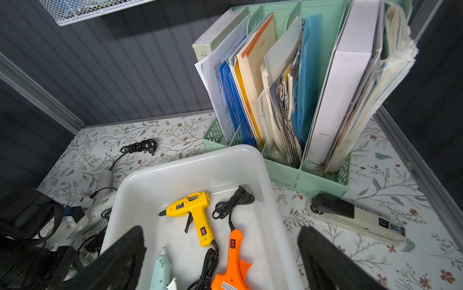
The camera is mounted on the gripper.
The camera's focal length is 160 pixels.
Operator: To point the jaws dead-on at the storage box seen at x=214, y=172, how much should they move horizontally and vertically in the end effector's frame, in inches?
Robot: 1.0 left, then 5.4 down
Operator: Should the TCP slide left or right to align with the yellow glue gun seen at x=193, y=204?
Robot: left
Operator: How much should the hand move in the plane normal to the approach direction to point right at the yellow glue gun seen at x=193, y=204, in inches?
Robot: 3.0 left, then 8.3 down
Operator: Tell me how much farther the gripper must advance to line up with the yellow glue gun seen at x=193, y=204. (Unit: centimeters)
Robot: 22.3
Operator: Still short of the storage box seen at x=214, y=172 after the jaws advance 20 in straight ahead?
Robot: nope
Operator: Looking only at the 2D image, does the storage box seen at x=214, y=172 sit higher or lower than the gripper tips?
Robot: higher
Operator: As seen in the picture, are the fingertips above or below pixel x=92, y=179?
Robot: below
